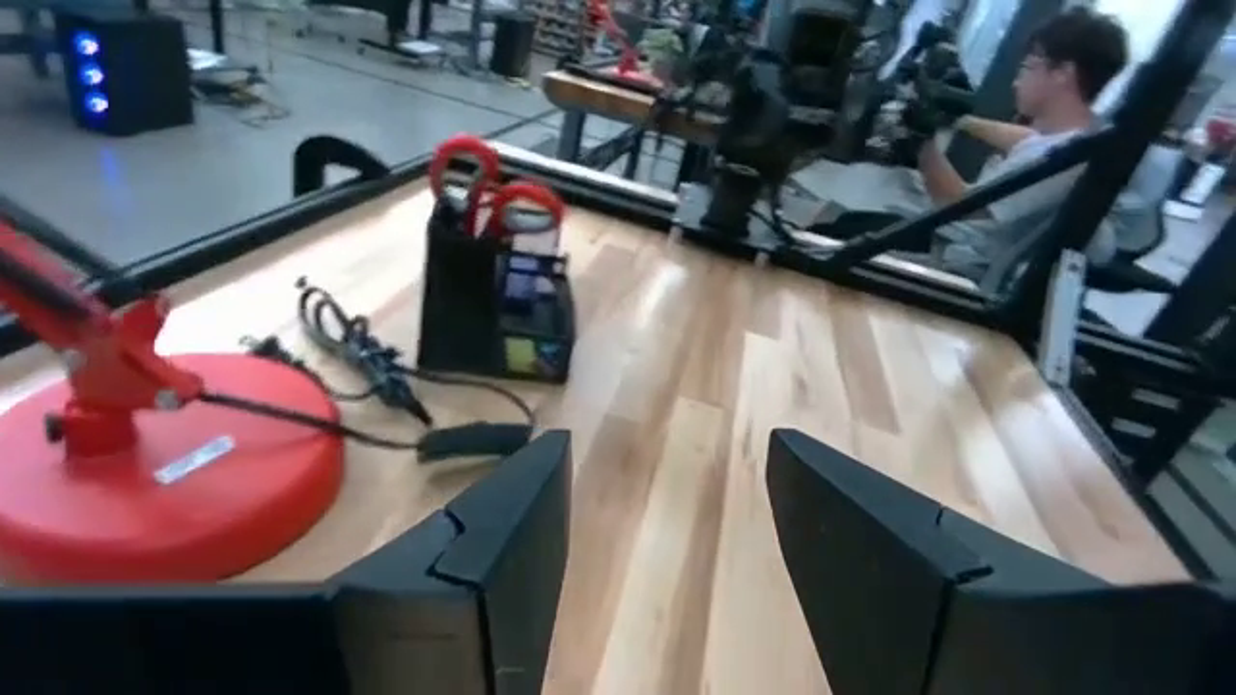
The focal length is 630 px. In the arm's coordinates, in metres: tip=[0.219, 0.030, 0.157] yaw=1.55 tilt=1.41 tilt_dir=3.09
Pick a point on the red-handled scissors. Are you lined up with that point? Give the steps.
Red-handled scissors: pixel (526, 221)
Spot straight below the gripper: below the picture
Error right in the picture ≈ -0.059 m
Error up in the picture ≈ 0.279 m
Picture right, in the arm's axes = (cos(yaw), sin(yaw)) = (cos(1.55), sin(1.55)) = (0.021, 1.000)
Picture up, in the arm's axes = (-sin(yaw), cos(yaw)) = (-1.000, 0.021)
Move = error right × picture right + error up × picture up = -0.059 × (0.021, 1.000) + 0.279 × (-1.000, 0.021) = (-0.280, -0.053) m
New position = tip + move = (0.219, 0.030) + (-0.280, -0.053) = (-0.061, -0.023) m
Distance to move = √((-0.280)² + (-0.053)²) = 0.285 m
Lined up (within 0.02 m)? 0.285 ≥ 0.02, so no
